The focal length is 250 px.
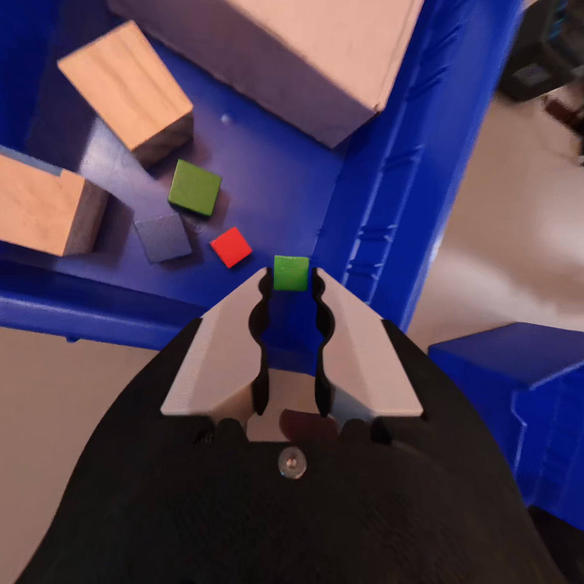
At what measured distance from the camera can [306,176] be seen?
0.193m

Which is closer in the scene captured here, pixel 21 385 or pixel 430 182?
pixel 430 182

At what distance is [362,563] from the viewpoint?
3.8cm

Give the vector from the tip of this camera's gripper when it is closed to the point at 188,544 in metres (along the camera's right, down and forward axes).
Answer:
(-0.017, 0.055, -0.113)

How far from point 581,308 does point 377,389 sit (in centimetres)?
59.1

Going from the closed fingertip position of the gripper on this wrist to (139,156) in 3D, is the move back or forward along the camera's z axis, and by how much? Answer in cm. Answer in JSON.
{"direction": "back", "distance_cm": 2.0}

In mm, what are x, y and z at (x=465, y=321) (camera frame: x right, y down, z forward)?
(220, 37, 312)

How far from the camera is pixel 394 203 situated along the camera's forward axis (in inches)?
5.65

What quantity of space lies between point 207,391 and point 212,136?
0.547 ft

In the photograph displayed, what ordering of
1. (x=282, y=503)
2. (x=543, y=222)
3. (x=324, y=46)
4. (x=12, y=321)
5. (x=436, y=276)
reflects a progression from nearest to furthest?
(x=282, y=503) < (x=12, y=321) < (x=324, y=46) < (x=436, y=276) < (x=543, y=222)

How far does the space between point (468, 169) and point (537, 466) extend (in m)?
0.439

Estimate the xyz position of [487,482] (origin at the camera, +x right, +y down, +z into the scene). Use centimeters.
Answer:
(4.0, 3.9, 5.0)

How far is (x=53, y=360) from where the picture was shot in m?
0.157

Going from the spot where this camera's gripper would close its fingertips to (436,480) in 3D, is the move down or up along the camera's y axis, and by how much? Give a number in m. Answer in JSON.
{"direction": "down", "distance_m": 0.051}

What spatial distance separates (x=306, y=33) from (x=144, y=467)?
0.614 feet

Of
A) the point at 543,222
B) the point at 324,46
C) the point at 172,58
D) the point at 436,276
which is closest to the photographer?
the point at 324,46

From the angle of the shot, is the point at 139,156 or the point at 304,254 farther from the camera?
the point at 304,254

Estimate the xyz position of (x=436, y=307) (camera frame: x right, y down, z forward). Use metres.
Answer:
(0.169, 0.018, 0.287)

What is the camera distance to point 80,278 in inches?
5.91

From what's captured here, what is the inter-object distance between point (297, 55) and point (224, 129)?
0.209ft

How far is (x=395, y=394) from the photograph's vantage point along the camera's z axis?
0.220ft

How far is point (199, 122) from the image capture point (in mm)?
160

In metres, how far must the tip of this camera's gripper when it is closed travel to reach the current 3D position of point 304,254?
0.056

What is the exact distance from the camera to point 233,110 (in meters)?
0.166

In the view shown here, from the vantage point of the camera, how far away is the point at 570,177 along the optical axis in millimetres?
338

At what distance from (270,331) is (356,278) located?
0.085m

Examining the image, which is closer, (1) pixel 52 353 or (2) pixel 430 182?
(2) pixel 430 182
